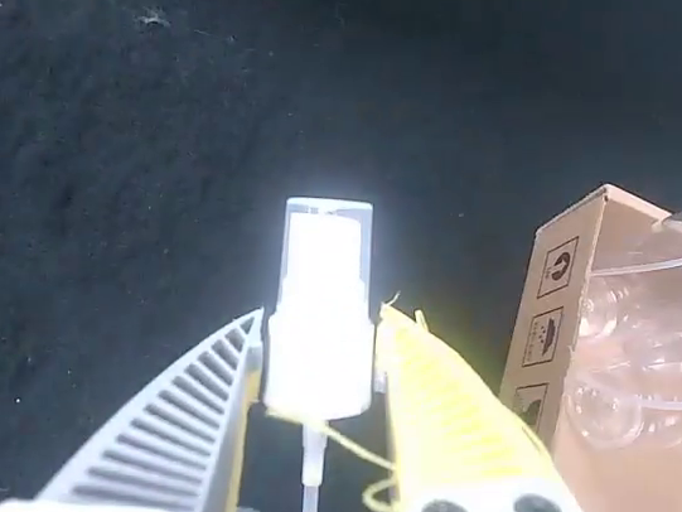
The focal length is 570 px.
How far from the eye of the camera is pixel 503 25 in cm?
31.1

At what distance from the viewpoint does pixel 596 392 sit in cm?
25.9

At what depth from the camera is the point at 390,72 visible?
28.5 cm

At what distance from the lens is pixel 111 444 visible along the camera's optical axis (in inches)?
3.45

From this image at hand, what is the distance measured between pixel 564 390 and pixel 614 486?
80 mm

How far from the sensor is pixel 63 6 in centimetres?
25.7

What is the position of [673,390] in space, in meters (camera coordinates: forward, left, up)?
(0.266, -0.154, -0.062)

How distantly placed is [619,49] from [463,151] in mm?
127

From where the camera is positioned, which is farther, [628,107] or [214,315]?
[628,107]

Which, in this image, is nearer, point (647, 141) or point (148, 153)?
point (148, 153)

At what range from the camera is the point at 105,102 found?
24.7cm

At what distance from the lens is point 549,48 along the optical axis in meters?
0.313

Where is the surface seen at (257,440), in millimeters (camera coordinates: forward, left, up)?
(220, 32, -70)

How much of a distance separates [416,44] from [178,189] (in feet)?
0.473

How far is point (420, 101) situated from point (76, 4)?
16.5 centimetres

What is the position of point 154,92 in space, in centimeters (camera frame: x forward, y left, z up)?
(25.4, 8.2, 7.2)

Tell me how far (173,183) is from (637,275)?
0.681ft

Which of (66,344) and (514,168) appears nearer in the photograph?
(66,344)

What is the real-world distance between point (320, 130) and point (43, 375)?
0.499ft

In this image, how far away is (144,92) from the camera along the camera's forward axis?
0.829ft

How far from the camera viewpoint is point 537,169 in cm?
28.7
